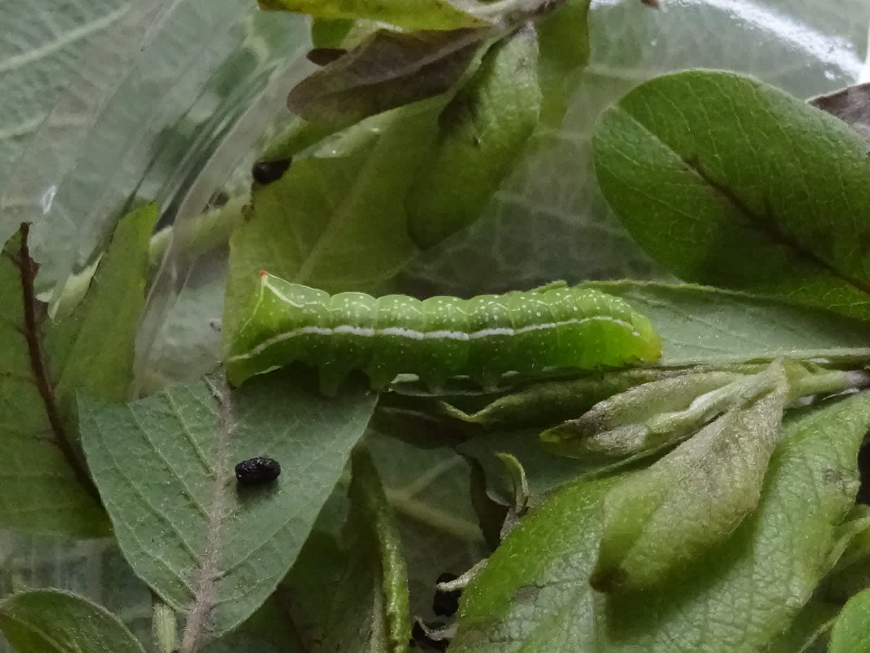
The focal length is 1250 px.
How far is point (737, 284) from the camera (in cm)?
10.9
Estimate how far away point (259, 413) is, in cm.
10.2
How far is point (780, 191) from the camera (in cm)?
10.4
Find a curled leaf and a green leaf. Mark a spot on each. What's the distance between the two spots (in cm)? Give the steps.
Curled leaf: at (552, 400), depth ~ 10.3 cm
Green leaf: at (203, 496), depth ~ 9.8 cm
Gap across the image ~ 2.9 cm
Depth gap = 10.3 - 9.8 = 0.5 cm
Straight-line distance = sqrt(gap across the image**2 + depth gap**2) = sqrt(2.9**2 + 0.5**2) = 2.9 cm
